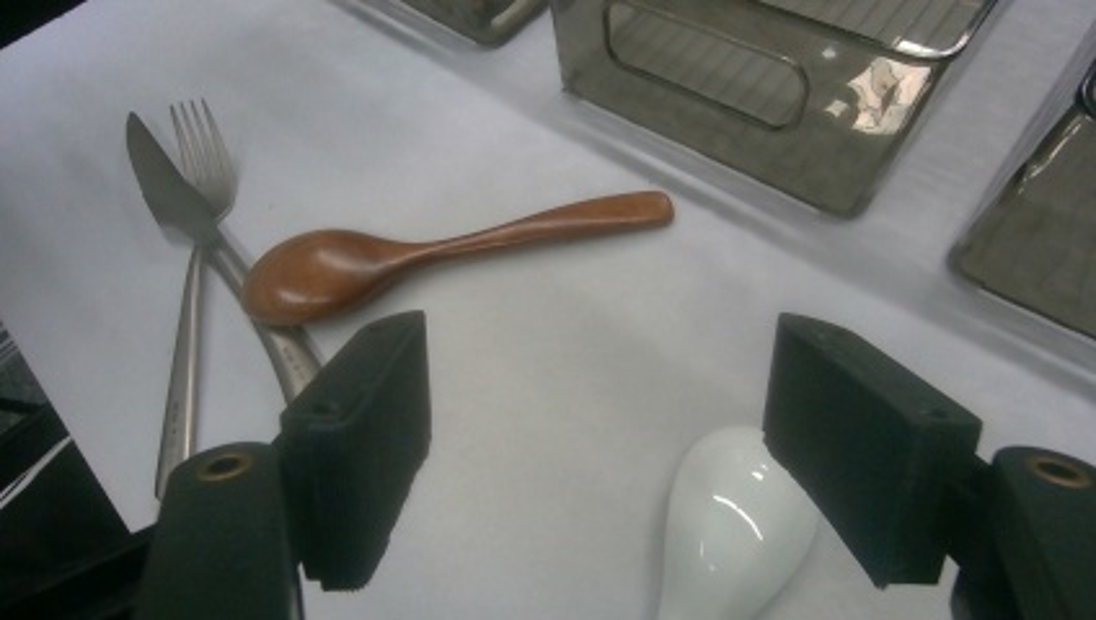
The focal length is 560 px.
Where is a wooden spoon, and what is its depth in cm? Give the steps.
Location: (324, 269)
Edge pixels: (243, 292), (664, 195)
Size in pixels = √((664 − 243)² + (292 − 195)²) = 432 px
Physical size ≈ 17.6 cm
Depth = focal length × physical size / size in pixels = 560 × 17.6 / 432 = 22.8 cm
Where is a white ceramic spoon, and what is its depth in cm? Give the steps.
Location: (743, 512)
Edge pixels: (669, 520), (816, 531)
Size in pixels = √((816 − 669)² + (531 − 520)²) = 147 px
Physical size ≈ 4.5 cm
Depth = focal length × physical size / size in pixels = 560 × 4.5 / 147 = 17.1 cm
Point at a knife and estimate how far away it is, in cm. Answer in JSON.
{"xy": [179, 207], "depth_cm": 27.0}
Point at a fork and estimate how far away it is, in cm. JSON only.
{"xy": [208, 169], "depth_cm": 28.6}
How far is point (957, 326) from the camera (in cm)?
19.7
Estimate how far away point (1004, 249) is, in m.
0.18
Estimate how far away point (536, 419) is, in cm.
20.3
